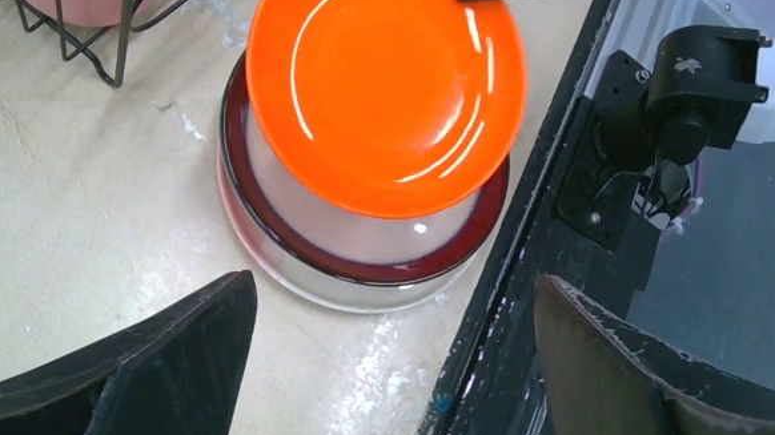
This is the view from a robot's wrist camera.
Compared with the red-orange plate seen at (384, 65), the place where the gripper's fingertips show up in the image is lower.
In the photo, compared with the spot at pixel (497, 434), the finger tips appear higher.
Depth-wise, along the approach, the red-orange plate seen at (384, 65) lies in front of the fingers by 17 cm.
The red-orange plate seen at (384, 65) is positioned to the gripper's left.
